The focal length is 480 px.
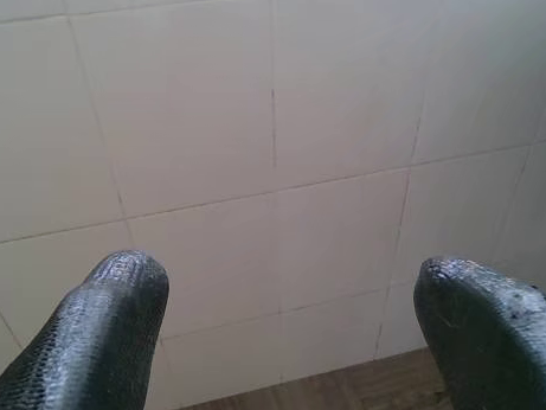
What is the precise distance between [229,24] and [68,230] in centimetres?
29.5

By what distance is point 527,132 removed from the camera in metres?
0.657

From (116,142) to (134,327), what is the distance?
0.459 m

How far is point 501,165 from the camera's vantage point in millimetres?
682

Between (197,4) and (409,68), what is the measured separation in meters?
0.244

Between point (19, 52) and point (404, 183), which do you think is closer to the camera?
point (19, 52)

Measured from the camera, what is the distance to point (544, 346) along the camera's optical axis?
6.4 centimetres

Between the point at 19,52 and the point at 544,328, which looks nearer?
the point at 544,328

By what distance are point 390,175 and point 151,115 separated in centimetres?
31.6

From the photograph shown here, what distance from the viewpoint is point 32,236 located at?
54.8cm

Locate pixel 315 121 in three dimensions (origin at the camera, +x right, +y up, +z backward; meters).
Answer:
(0.048, 0.094, -0.555)

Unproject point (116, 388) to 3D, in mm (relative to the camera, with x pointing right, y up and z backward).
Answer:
(-22, -26, -67)

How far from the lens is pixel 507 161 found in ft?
2.240

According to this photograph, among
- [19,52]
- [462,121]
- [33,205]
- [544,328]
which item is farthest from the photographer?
[462,121]

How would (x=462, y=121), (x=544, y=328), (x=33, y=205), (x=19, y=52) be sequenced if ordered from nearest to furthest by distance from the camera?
(x=544, y=328) < (x=19, y=52) < (x=33, y=205) < (x=462, y=121)

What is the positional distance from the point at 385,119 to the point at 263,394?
21.27 inches

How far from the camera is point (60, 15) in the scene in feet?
1.385

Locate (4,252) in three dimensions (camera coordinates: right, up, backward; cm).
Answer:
(-31.2, -5.6, -55.2)

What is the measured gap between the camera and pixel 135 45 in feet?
1.483

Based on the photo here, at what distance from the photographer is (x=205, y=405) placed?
84.0cm

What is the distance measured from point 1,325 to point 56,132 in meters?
0.298

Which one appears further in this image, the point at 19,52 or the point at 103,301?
the point at 19,52

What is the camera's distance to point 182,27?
0.454 metres
